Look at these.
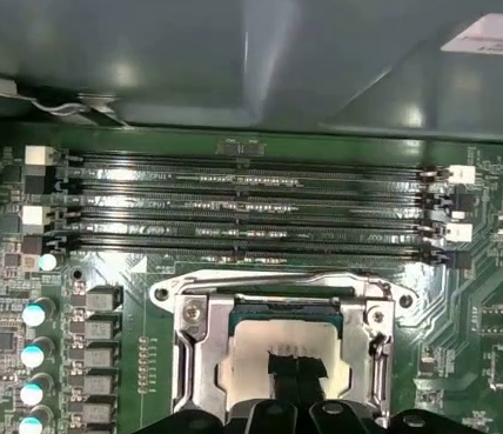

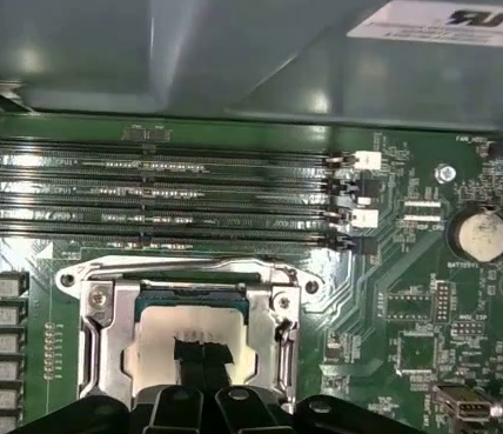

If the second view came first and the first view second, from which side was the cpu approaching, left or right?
left

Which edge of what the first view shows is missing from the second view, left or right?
left

